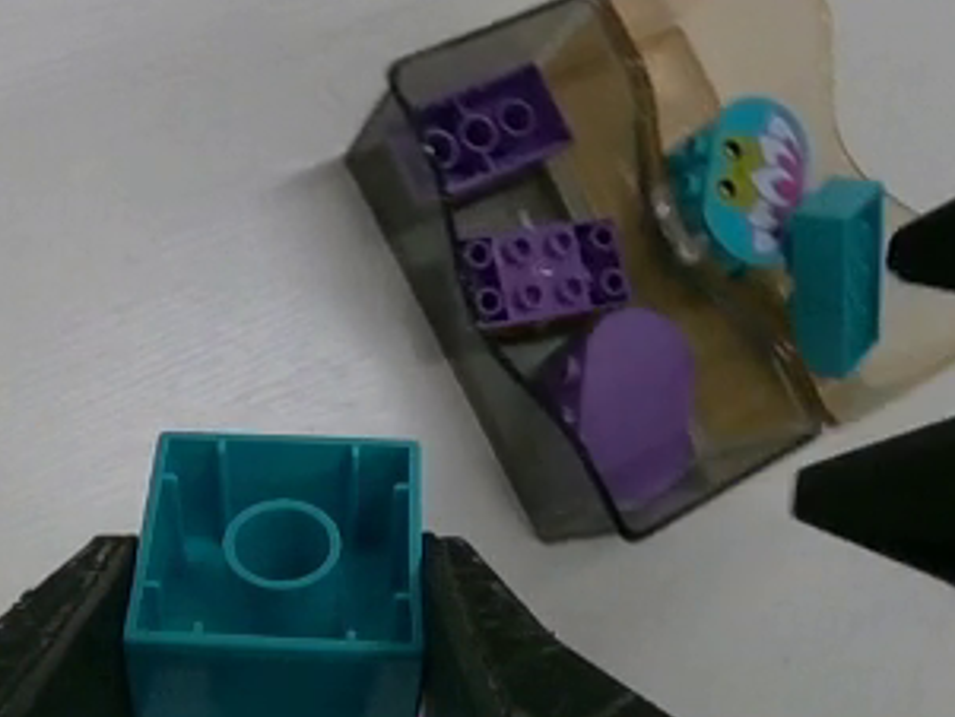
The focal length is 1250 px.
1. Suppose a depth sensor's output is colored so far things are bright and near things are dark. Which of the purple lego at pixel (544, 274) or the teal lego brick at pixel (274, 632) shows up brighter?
the purple lego
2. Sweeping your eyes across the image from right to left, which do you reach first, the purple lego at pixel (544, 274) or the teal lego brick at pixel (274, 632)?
the purple lego
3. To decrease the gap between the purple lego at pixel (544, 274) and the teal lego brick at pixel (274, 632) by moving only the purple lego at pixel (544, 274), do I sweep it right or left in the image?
left
